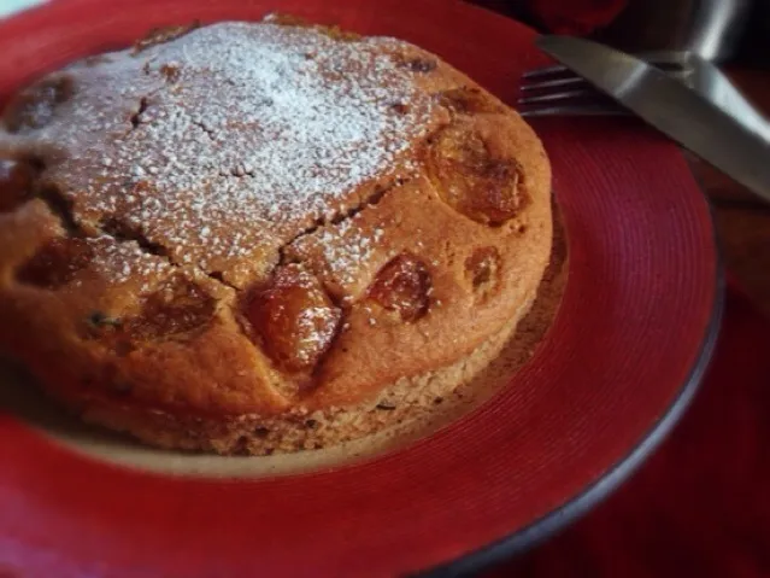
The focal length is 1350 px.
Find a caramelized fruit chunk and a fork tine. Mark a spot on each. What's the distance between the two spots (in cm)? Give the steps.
Caramelized fruit chunk: at (294, 319), depth ~ 37.8 cm
Fork tine: at (574, 110), depth ~ 48.2 cm
Gap in the image plane ~ 11.8 cm
Depth gap = 48.2 - 37.8 = 10.4 cm
Straight-line distance = sqrt(gap in the image plane**2 + depth gap**2) = sqrt(11.8**2 + 10.4**2) = 15.7 cm
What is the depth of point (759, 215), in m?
0.491
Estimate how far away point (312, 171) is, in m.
0.412
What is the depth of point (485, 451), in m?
0.379
